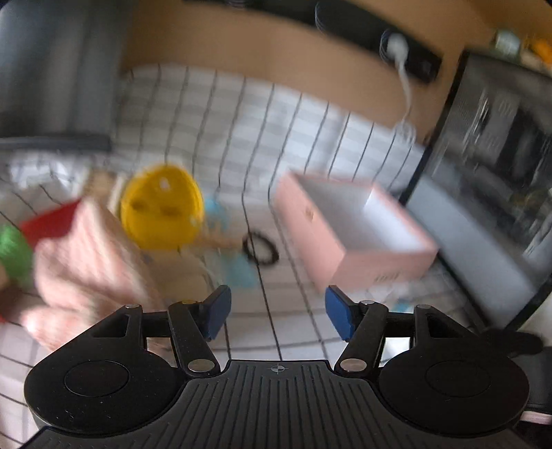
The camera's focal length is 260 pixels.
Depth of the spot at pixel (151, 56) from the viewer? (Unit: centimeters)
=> 32.1 cm
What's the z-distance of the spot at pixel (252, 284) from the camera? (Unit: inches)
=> 12.6 in
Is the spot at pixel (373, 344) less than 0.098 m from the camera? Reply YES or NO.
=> YES
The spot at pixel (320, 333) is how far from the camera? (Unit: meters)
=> 0.282 m
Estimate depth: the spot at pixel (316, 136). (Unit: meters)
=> 0.447 m
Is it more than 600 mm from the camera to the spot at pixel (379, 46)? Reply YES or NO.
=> NO
